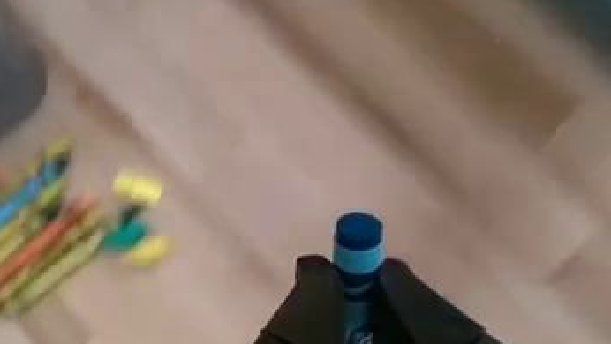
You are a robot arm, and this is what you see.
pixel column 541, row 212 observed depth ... 29.6 cm.
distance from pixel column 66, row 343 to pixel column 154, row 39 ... 17.5 cm.
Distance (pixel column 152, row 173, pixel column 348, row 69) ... 12.2 cm.
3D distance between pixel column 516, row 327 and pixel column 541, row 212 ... 6.1 cm.
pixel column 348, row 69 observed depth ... 31.6 cm.
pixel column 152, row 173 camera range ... 31.7 cm.
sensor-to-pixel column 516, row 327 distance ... 28.9 cm.
